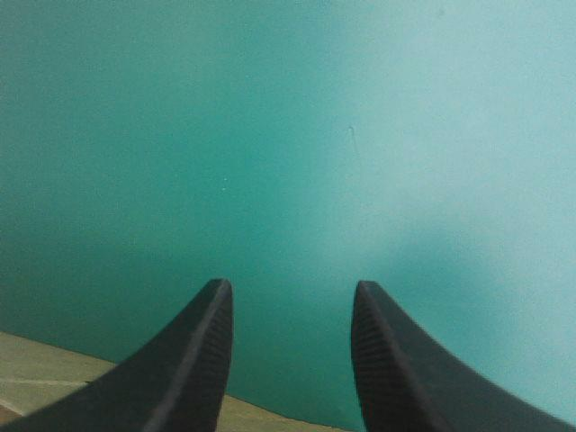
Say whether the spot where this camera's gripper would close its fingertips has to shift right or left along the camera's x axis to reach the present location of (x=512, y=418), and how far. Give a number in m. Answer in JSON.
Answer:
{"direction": "right", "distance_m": 0.030}

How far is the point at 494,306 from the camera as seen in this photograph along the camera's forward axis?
245 mm

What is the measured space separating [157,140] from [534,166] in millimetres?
247

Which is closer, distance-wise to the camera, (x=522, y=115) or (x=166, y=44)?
(x=522, y=115)

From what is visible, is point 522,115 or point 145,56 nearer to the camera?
point 522,115

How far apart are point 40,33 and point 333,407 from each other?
37.0cm

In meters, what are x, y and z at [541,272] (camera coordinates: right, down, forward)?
(0.136, 0.041, 0.240)

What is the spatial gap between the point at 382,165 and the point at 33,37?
315 millimetres

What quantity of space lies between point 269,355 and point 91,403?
23.2cm

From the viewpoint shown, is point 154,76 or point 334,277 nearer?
point 334,277

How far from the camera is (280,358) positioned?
0.925ft

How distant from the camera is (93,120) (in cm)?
35.0

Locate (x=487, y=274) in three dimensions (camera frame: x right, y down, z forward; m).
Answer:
(0.111, 0.044, 0.248)

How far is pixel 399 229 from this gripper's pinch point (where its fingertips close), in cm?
15.8

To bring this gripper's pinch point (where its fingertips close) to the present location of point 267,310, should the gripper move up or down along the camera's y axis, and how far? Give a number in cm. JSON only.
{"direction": "down", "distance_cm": 4.3}

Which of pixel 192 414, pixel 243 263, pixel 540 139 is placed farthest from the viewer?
pixel 243 263

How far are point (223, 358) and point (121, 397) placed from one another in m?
0.04

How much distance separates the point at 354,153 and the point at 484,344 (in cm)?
13.1

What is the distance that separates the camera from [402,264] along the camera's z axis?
0.26 meters

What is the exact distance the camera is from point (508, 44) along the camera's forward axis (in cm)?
25.6

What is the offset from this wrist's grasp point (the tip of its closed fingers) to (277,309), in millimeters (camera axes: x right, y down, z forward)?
(-7, 41, 164)

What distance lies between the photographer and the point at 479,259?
0.821ft

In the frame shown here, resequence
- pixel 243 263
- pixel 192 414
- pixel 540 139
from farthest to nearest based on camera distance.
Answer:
pixel 243 263 > pixel 540 139 > pixel 192 414

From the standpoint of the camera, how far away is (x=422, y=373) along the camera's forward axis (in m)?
0.08

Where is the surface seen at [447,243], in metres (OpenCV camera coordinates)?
(0.092, 0.028, 0.256)

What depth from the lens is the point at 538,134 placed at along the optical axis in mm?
247

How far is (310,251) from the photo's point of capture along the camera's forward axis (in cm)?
28.3
